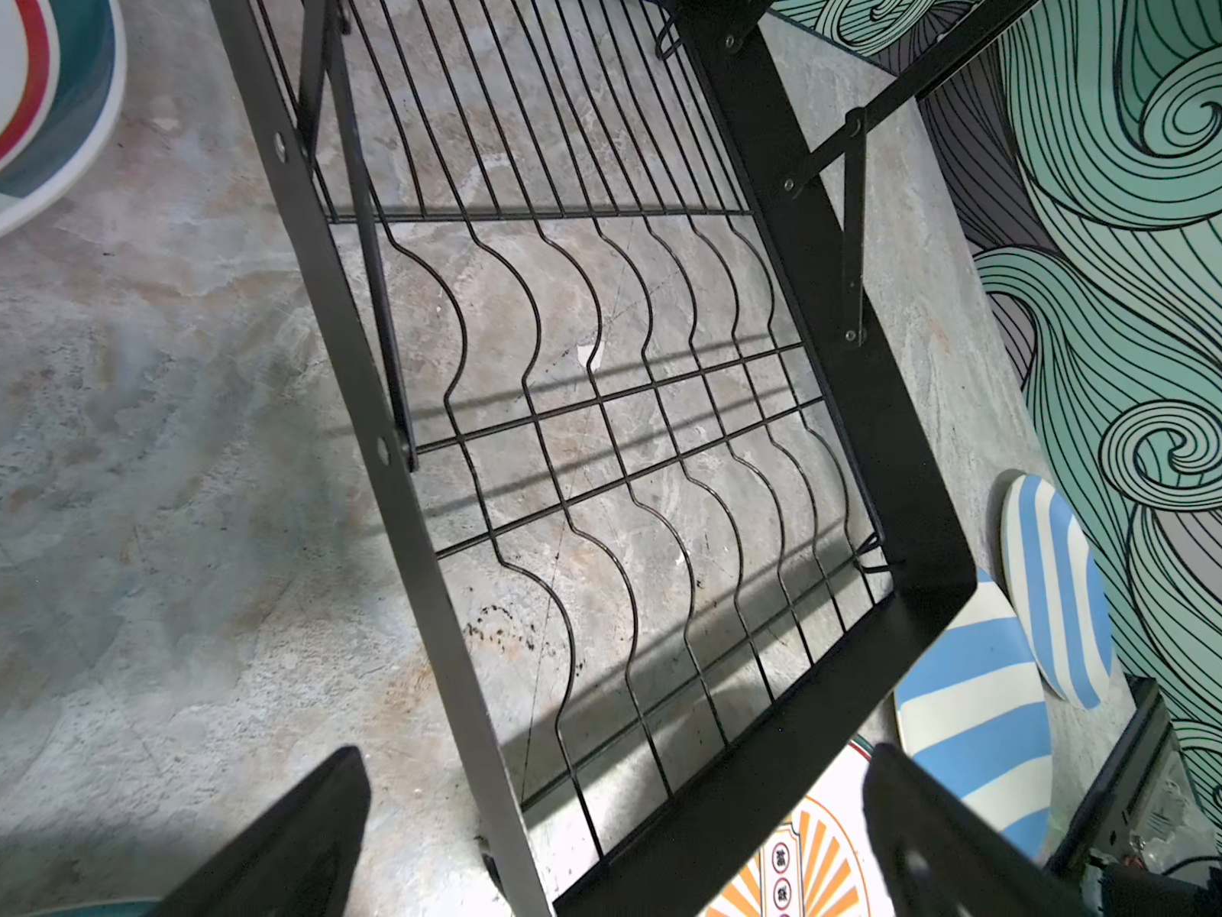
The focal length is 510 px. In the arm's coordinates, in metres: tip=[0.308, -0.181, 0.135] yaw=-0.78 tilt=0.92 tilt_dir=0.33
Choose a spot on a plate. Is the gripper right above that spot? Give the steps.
Plate: at (8, 71)
Where the gripper would land: (454, 707)
Offset right in the picture ≈ -0.162 m
Offset up in the picture ≈ 0.185 m
Picture right, in the arm's axes = (cos(yaw), sin(yaw)) = (cos(-0.78), sin(-0.78)) = (0.711, -0.703)
Picture up, in the arm's axes = (-sin(yaw), cos(yaw)) = (0.703, 0.711)
Move = offset right * picture right + offset up * picture up = -0.162 * (0.711, -0.703) + 0.185 * (0.703, 0.711) = (0.015, 0.245) m
Goal = tip + move = (0.308, -0.181) + (0.015, 0.245) = (0.323, 0.064) m
Length of the move = sqrt(0.015^2 + 0.245^2) = 0.245 m
Lined up (within 0.02 m)? 0.245 >= 0.02, so no
